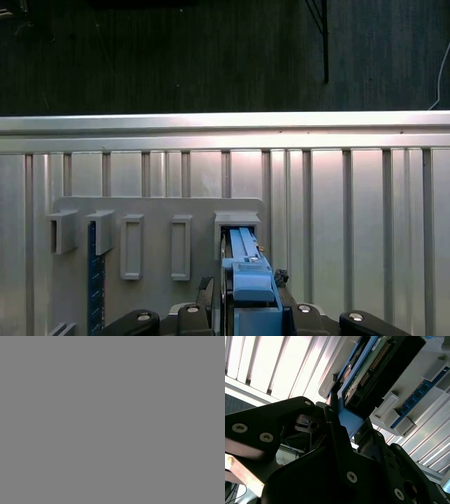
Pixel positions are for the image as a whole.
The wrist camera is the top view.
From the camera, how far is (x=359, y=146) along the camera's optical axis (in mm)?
274

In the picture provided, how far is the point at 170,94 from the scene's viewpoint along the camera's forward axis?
1.097 meters

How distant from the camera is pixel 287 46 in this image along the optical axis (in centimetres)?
110.4

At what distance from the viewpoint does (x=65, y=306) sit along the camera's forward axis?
0.270 m

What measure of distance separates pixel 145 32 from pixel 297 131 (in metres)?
1.051

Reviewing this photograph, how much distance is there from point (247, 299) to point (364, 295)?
0.710ft

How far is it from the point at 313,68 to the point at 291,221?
99.0 cm

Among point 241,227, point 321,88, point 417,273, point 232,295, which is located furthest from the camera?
point 321,88

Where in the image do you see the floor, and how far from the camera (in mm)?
[175, 57], 1101 mm

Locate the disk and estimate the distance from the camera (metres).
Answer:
(243,246), 0.177 metres

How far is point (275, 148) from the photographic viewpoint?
27.5 centimetres

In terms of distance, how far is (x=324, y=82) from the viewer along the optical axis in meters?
1.100

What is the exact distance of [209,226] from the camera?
26.5 centimetres

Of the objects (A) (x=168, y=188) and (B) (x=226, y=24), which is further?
(B) (x=226, y=24)

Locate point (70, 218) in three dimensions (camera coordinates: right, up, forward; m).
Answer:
(-0.145, -0.045, 0.258)

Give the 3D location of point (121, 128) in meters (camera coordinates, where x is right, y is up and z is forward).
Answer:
(-0.103, 0.042, 0.274)

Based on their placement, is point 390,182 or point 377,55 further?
point 377,55

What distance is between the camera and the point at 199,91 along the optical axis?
1.097 m
